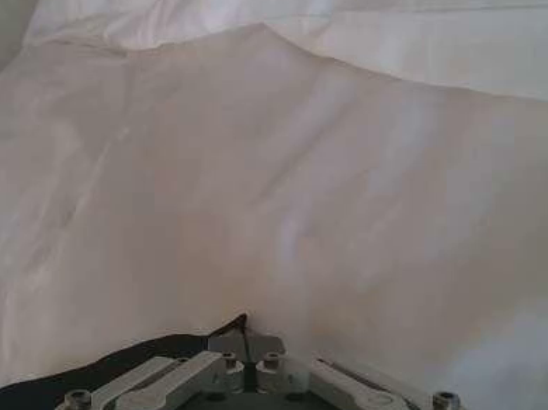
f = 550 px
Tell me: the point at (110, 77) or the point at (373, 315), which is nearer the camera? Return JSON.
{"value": "point at (373, 315)"}
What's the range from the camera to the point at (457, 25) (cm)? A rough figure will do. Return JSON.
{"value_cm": 20}
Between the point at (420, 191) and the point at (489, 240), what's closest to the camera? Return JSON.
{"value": "point at (489, 240)"}
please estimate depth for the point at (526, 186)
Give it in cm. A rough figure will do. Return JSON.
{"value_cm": 18}
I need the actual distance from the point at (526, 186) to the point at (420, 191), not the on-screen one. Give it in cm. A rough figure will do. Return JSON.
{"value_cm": 4}
